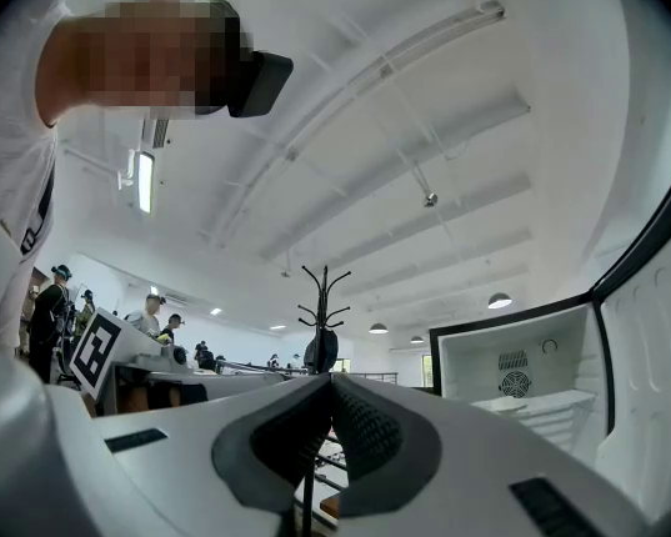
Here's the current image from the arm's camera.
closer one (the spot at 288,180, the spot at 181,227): the spot at 288,180
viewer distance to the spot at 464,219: 12.5 ft
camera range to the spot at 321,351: 4.0 ft
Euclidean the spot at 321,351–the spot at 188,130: 12.7 ft
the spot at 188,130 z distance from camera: 7.4 ft
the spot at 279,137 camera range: 8.2 ft
